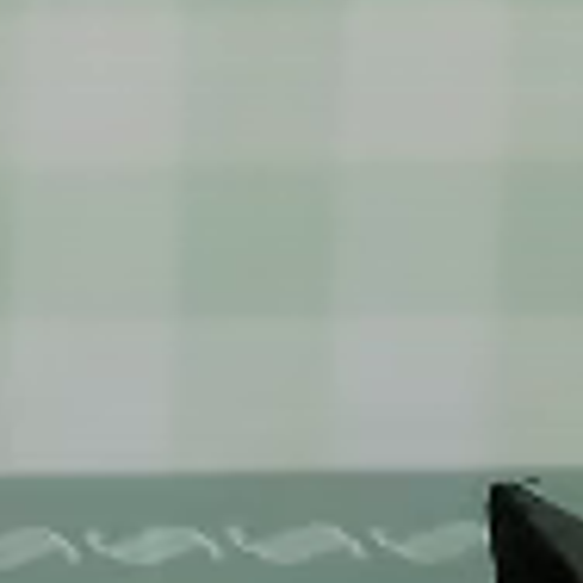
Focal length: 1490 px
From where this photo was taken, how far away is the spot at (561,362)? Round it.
Roughly 0.37 m
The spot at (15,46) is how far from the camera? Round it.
Roughly 0.36 m
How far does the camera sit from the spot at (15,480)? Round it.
Roughly 0.36 m
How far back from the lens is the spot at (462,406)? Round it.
Roughly 0.37 m
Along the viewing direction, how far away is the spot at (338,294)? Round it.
Roughly 0.36 m
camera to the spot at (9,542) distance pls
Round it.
Roughly 0.36 m
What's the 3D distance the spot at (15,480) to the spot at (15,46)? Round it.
Roughly 0.11 m
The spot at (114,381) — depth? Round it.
Roughly 0.36 m
